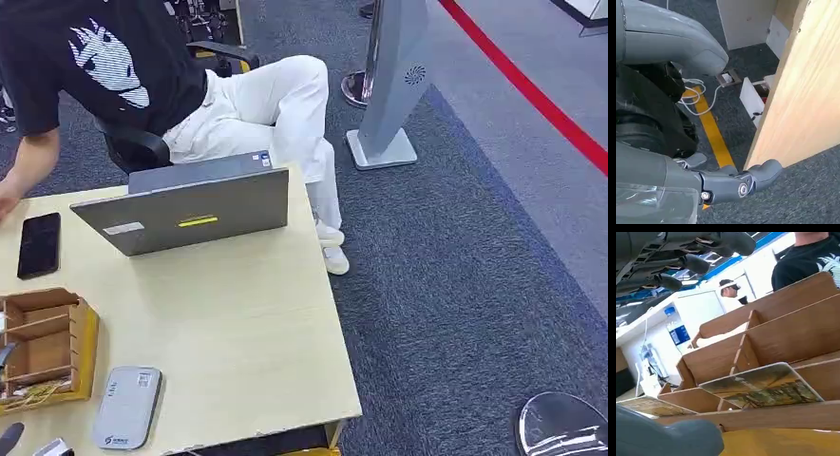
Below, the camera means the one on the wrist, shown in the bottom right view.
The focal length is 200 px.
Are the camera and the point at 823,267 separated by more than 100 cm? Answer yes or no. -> No
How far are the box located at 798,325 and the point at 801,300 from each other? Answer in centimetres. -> Around 4.6 cm, point to point.
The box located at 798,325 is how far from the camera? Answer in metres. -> The box located at 798,325 sits about 0.234 m away.
